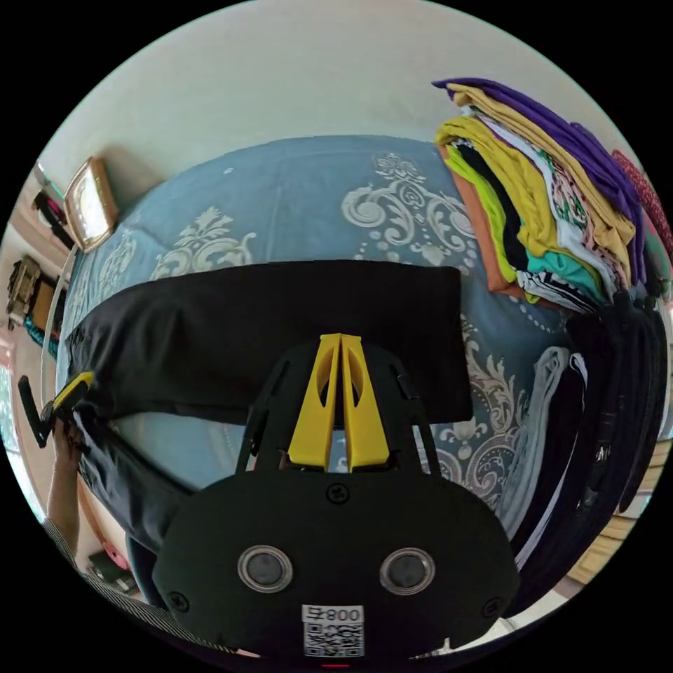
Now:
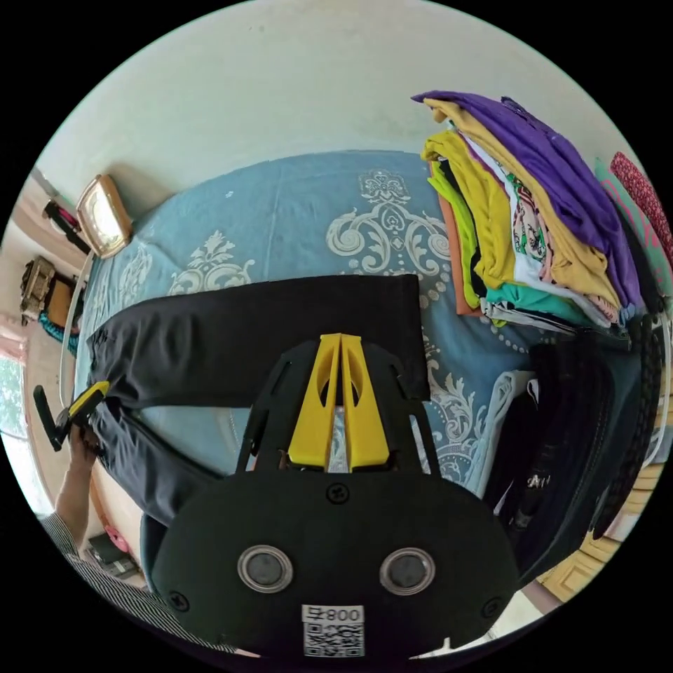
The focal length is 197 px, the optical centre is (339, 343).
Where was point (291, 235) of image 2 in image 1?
[301, 206]
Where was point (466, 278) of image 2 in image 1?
[499, 251]
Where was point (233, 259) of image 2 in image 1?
[229, 234]
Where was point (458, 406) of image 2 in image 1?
[501, 391]
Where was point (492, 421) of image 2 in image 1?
[542, 402]
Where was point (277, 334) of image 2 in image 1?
[287, 313]
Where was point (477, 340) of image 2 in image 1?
[511, 319]
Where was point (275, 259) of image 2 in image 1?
[281, 230]
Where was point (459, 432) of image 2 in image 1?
[503, 421]
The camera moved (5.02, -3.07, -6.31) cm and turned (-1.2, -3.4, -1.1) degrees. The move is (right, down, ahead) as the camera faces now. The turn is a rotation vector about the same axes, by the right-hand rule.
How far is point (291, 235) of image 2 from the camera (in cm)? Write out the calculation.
Same point in image 1: (301, 206)
Lens distortion: too large to triangulate
Depth ≈ 35.7 cm
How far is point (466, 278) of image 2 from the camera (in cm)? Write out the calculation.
Same point in image 1: (499, 251)
Lens distortion: too large to triangulate
Depth ≈ 25.2 cm
